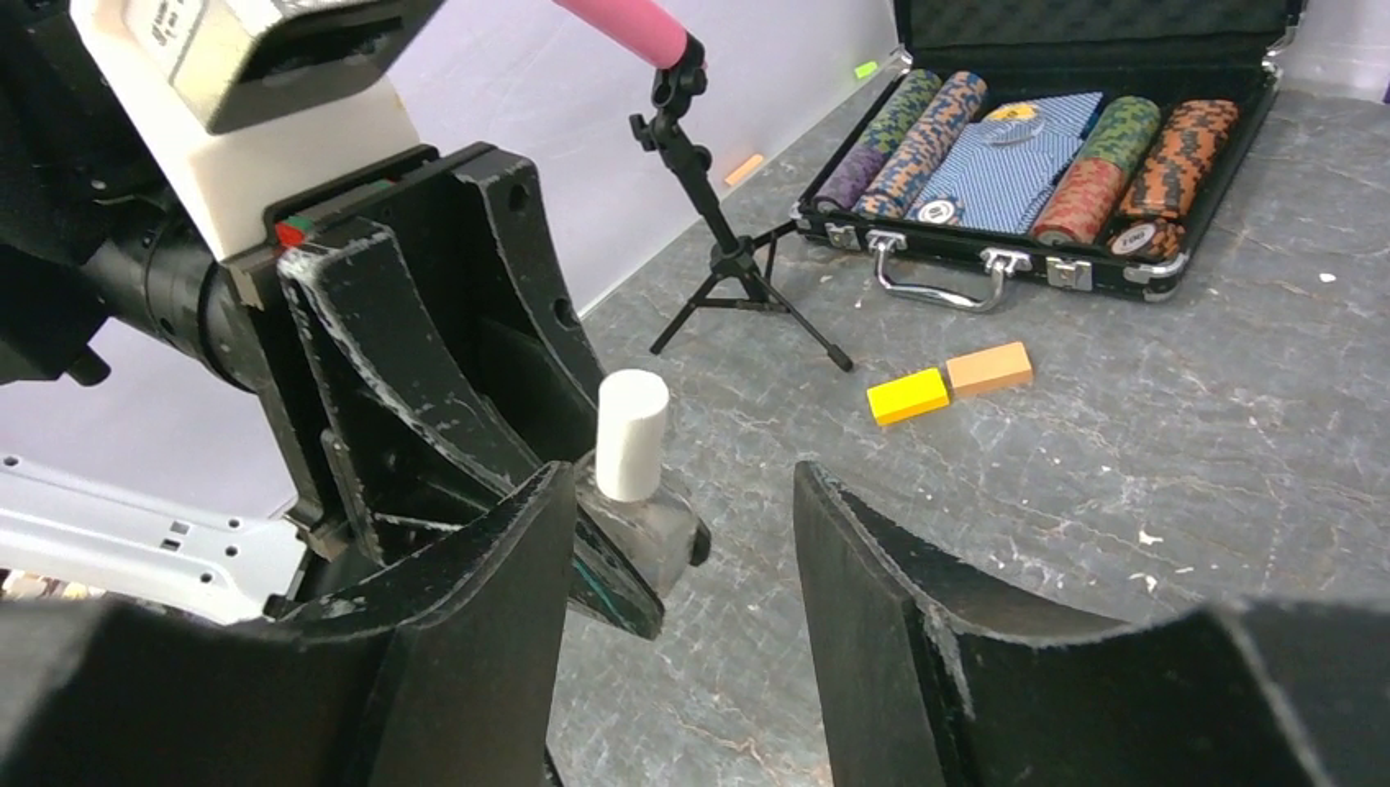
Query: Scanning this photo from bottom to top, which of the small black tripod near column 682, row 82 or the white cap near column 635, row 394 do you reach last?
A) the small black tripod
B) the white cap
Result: A)
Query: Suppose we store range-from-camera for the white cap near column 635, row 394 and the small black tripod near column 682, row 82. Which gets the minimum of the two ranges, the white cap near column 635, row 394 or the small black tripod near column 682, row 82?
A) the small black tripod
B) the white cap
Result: B)
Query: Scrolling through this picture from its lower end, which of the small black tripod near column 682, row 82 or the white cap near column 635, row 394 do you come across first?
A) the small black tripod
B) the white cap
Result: B)
